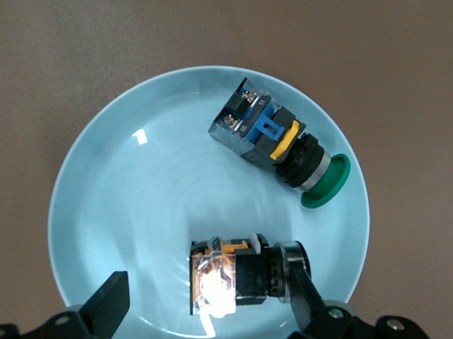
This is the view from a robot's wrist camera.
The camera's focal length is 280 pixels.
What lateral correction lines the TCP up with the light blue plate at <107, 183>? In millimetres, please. Roughly 62 mm to the left for the light blue plate at <107, 183>.
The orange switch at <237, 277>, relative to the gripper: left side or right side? Right, as far as I can tell.
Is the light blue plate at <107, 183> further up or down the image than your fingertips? The light blue plate at <107, 183> is further up in the image.
